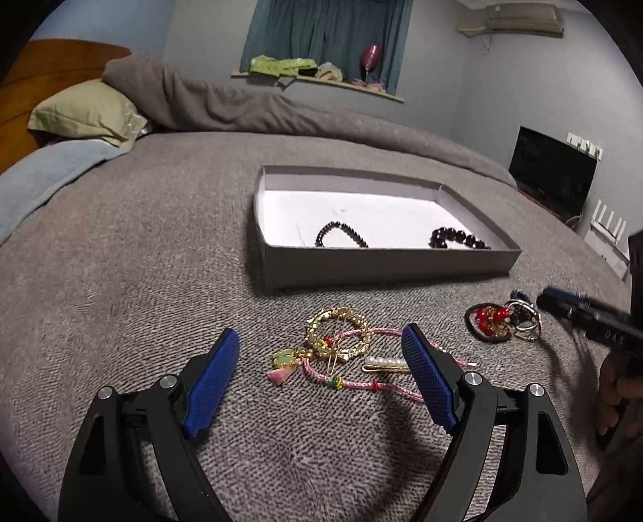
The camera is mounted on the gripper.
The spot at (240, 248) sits 20.4 centimetres from the camera.
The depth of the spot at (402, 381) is 12.2 centimetres.
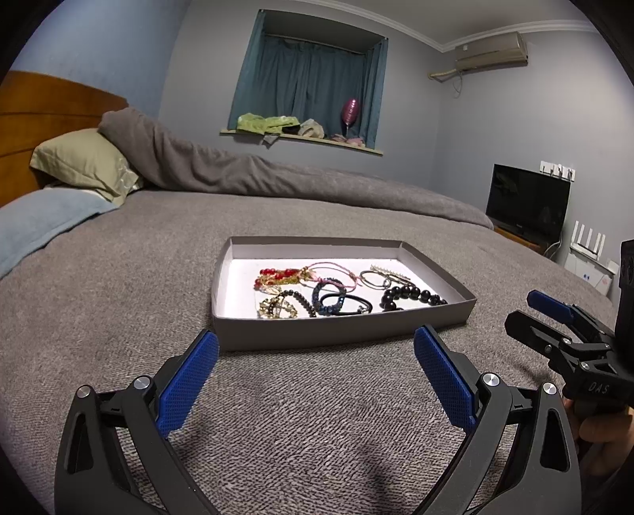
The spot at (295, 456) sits 10.5 centimetres from the camera.
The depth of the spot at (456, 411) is 6.2 centimetres.
